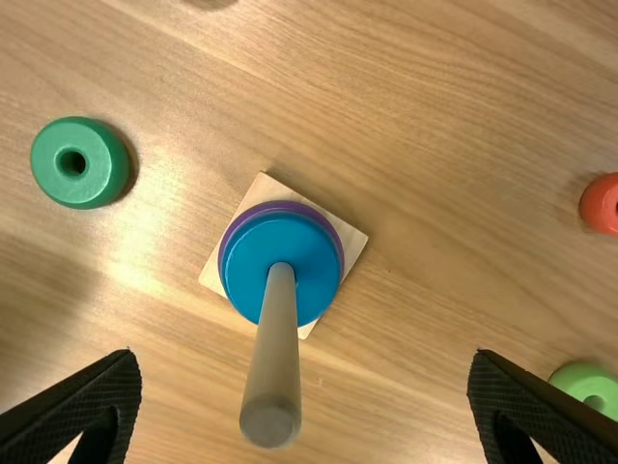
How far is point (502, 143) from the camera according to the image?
257mm

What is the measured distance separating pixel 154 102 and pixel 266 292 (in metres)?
0.161

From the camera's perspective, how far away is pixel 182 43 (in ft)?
0.786

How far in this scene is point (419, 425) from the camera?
0.955ft

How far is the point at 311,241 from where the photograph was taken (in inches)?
7.92

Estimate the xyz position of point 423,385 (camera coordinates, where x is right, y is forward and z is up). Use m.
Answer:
(0.092, 0.285, -0.116)

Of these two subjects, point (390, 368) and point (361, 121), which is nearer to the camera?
point (361, 121)

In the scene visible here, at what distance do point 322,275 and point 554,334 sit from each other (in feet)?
0.671

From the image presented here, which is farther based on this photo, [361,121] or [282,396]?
[361,121]

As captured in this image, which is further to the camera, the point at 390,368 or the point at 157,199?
the point at 390,368

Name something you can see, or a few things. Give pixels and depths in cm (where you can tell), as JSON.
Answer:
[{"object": "dark blue ring", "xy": [259, 262]}, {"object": "purple ring", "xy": [333, 237]}, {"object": "peg", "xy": [271, 363], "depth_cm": 9.5}]

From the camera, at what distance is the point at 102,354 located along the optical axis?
27.2 cm

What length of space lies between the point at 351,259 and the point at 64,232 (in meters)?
0.199

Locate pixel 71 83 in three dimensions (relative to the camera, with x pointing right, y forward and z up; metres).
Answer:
(-0.151, 0.242, 0.098)

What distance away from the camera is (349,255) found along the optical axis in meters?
0.247

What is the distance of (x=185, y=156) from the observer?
9.91 inches

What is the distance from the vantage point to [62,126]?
228 mm

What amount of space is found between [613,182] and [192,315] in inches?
11.85
